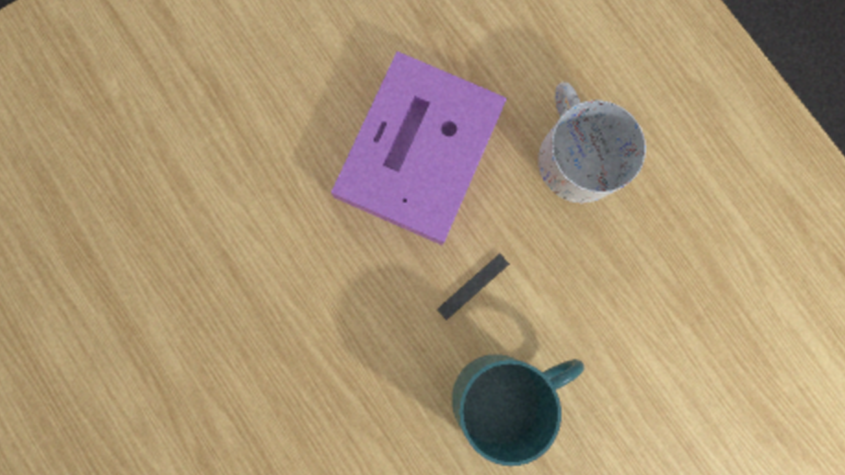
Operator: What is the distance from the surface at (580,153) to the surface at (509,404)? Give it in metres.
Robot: 0.245
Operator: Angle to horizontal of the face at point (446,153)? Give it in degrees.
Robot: 0
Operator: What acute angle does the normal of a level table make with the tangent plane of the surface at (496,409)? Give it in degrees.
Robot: 90
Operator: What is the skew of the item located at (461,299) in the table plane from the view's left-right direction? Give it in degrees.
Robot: 41
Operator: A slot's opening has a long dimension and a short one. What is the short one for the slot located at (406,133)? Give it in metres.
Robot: 0.016
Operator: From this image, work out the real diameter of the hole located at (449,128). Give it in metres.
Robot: 0.015
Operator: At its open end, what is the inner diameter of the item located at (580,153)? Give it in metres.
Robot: 0.081
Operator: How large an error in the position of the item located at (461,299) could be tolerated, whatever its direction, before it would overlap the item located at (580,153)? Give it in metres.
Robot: 0.079
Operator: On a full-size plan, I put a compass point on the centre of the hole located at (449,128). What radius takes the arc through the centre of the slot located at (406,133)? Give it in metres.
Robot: 0.040
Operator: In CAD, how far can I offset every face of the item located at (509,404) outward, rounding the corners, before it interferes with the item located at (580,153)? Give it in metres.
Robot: 0.144
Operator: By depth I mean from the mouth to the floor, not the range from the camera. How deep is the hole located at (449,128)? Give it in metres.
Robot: 0.020
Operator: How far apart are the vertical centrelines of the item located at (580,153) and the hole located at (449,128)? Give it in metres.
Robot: 0.131
